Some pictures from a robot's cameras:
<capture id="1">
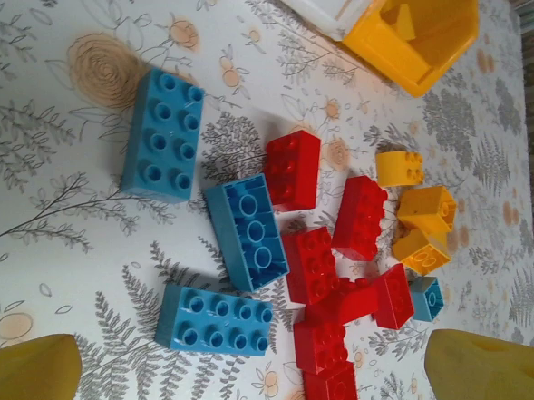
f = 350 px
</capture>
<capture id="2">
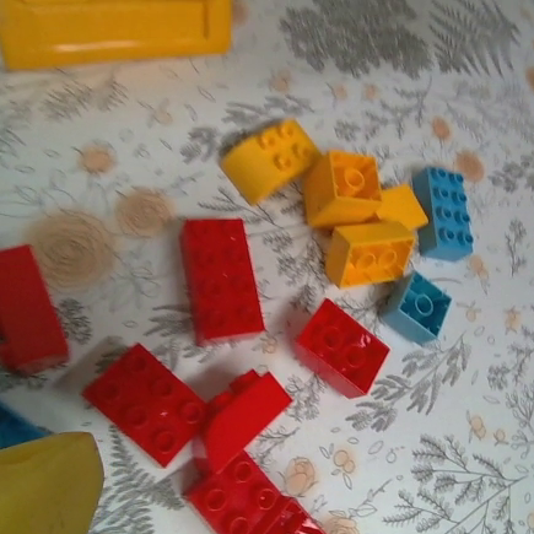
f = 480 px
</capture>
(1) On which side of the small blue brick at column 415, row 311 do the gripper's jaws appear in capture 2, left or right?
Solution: left
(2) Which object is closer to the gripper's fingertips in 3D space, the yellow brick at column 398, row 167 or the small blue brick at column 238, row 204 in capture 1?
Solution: small blue brick
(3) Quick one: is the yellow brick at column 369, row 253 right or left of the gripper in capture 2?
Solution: right
